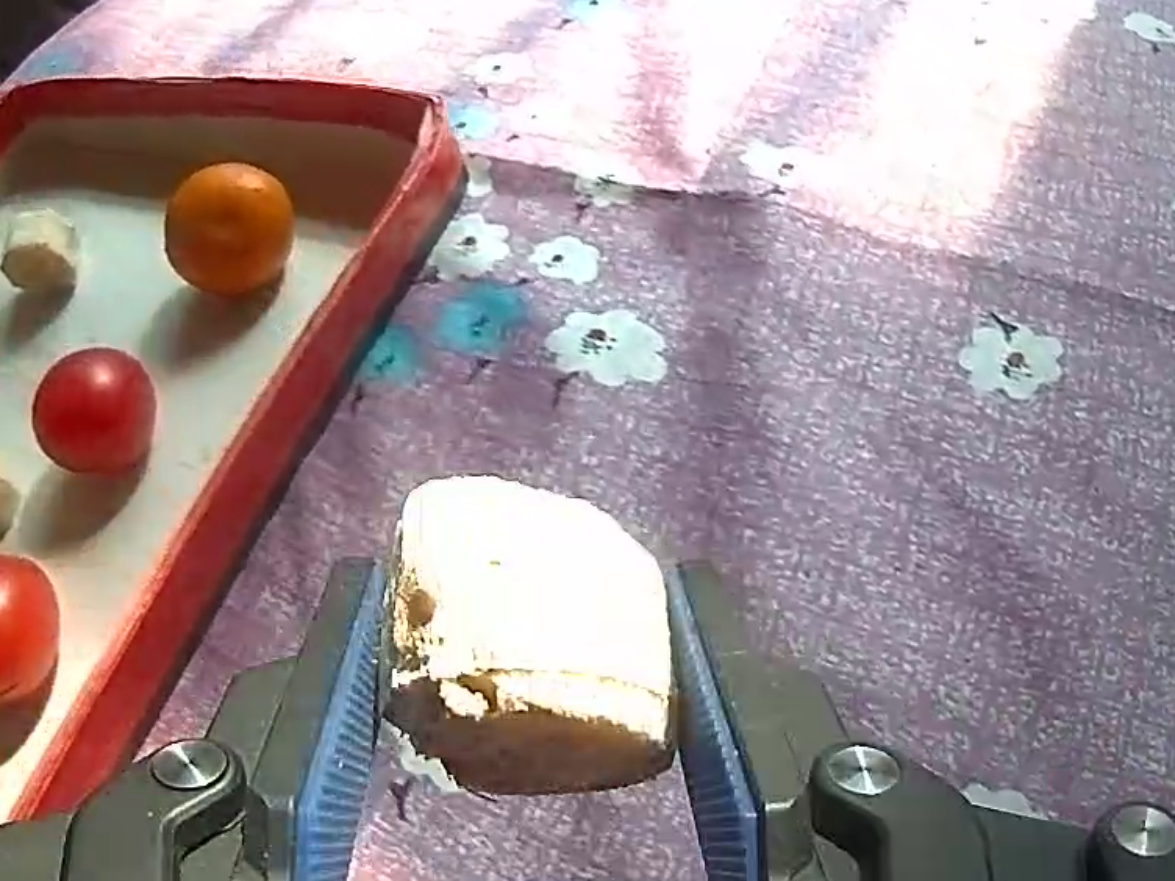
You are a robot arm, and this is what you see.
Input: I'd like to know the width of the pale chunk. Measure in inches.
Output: 1.2 in
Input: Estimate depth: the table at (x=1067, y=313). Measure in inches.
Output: 7.7 in
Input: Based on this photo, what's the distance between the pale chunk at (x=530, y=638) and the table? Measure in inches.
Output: 6.4 in
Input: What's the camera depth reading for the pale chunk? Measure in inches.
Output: 3.9 in
